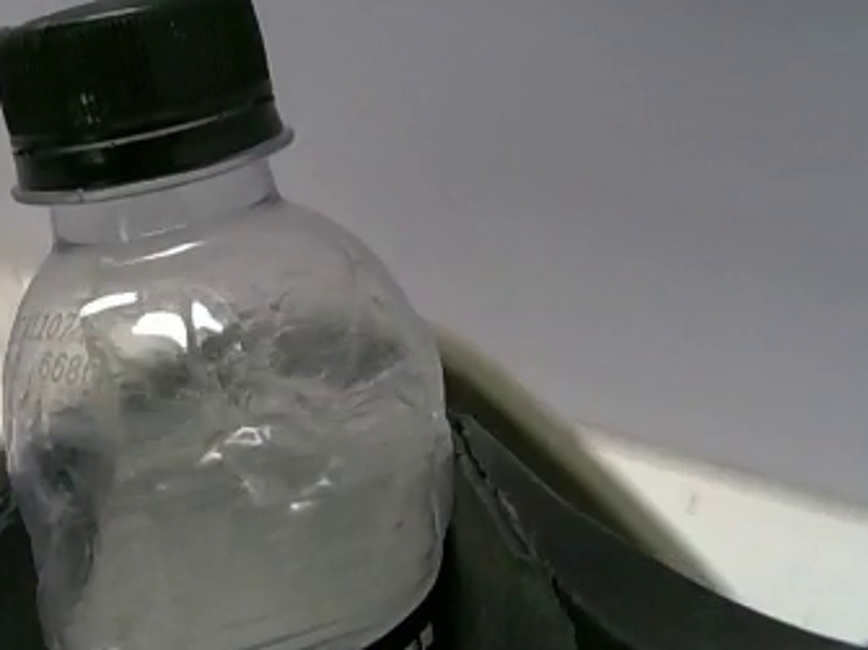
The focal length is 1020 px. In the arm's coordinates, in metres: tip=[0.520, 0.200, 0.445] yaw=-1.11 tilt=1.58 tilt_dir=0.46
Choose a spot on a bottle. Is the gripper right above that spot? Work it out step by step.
Bottle: at (226, 433)
Going straight down, the gripper lands at: (268, 433)
Error right in the picture ≈ 0.003 m
Error up in the picture ≈ -0.025 m
Picture right, in the arm's axes = (cos(yaw), sin(yaw)) = (cos(-1.11), sin(-1.11)) = (0.445, -0.896)
Picture up, in the arm's axes = (-sin(yaw), cos(yaw)) = (0.896, 0.445)
Move = error right × picture right + error up × picture up = 0.003 × (0.445, -0.896) + (-0.025) × (0.896, 0.445) = (-0.021, -0.014) m
Target = tip + move = (0.520, 0.200) + (-0.021, -0.014) = (0.499, 0.186) m
Length of the move = √((-0.021)² + (-0.014)²) = 0.025 m
Lined up (within 0.02 m)? 0.025 ≥ 0.02, so no
